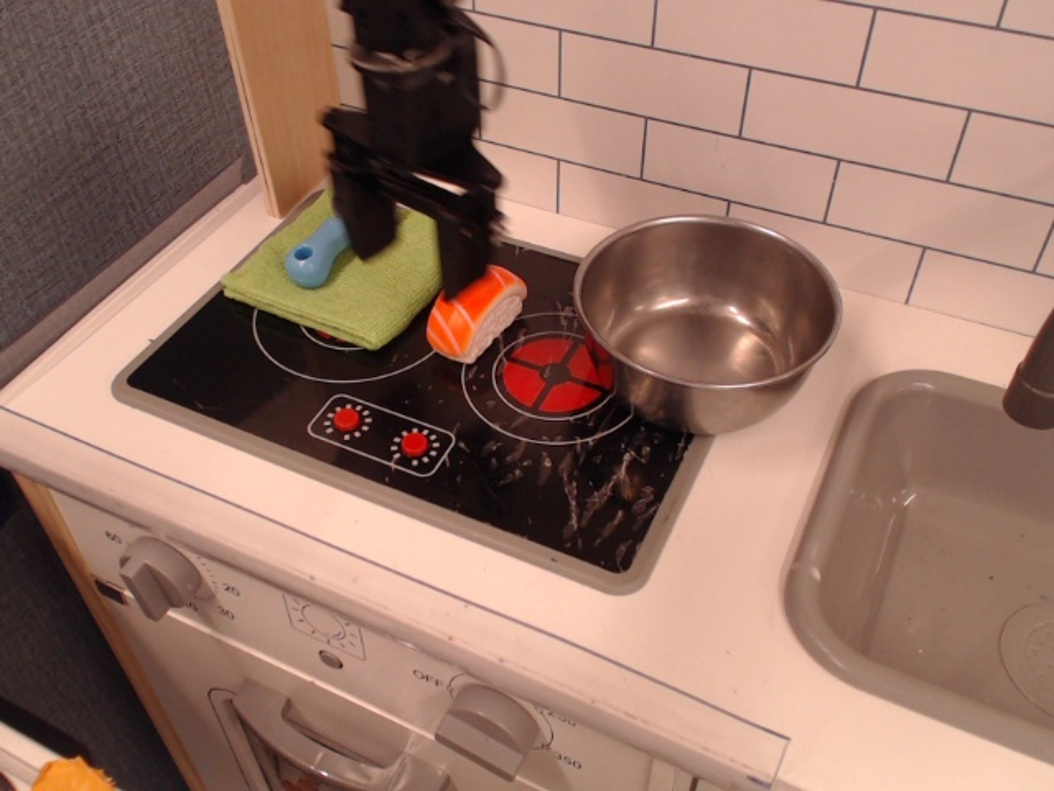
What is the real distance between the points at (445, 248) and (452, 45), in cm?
8.2
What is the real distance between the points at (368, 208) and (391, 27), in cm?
10.3
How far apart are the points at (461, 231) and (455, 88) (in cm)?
5.9
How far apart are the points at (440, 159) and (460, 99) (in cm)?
2.8
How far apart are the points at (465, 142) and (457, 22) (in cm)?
4.8
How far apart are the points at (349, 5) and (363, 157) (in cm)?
8.6
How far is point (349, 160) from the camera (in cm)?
44.8
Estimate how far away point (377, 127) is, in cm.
41.5
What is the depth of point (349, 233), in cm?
47.0
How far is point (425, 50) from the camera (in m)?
0.390
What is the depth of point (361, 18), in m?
0.380
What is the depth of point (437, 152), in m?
0.422
